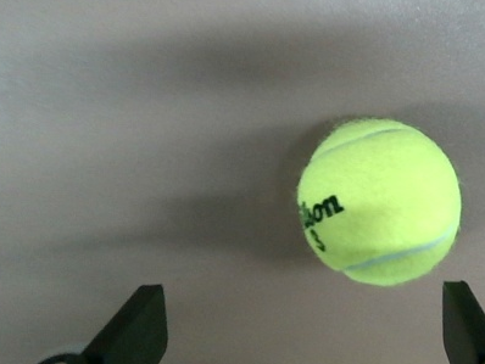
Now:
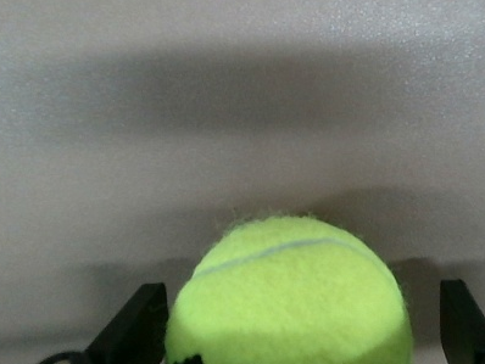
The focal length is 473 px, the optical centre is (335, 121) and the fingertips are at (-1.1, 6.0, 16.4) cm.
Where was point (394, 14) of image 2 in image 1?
out of view
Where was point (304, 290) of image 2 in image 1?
[397, 155]
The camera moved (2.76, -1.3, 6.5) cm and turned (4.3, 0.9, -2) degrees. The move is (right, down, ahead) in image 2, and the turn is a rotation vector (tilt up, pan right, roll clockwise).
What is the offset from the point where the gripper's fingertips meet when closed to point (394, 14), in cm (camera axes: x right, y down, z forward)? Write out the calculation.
Same point in image 1: out of view, so can't triangulate
Depth by eye ≈ 15.5 cm
Right of the camera = (x - centre x) * depth / focal length = (394 - 335) * 15.5 / 473 = 1.9 cm
Down from the camera = (y - centre y) * depth / focal length = (14 - 121) * 15.5 / 473 = -3.5 cm
Offset = (right, down, depth) - fingertips = (1.9, -3.5, 15.5) - (-1.1, 6.0, 16.4) = (3.0, -9.5, -0.9) cm
Between the fingers? no
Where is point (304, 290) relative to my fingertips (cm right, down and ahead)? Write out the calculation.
Same point in image 1: (397, 155)
Lens distortion: small
Corrected for the turn = (397, 155) rotated by (-4.3, -0.9, 2) degrees = (388, 193)
Disparity in y = 193 - 290 = -97 px
Pixels from centre = 193 - 121 = 72 px
Depth = (focal length * move down - pixels from centre * move ahead) / disparity = (473 * (-1.3) - 72 * 6.5) / (-97) = (-614.9 - 468) / (-97) = -1082.9 / (-97) = 11.2 cm
Right of the camera = (x - centre x) * depth / focal length = (304 - 335) * 11.2 / 473 = -0.7 cm
Down from the camera = (y - centre y) * depth / focal length = (290 - 121) * 11.2 / 473 = 4.0 cm
Offset = (right, down, depth) - fingertips = (-0.7, 4.0, 11.2) - (-1.1, 6.0, 16.4) = (0.4, -2.0, -5.2) cm
Between the fingers? no
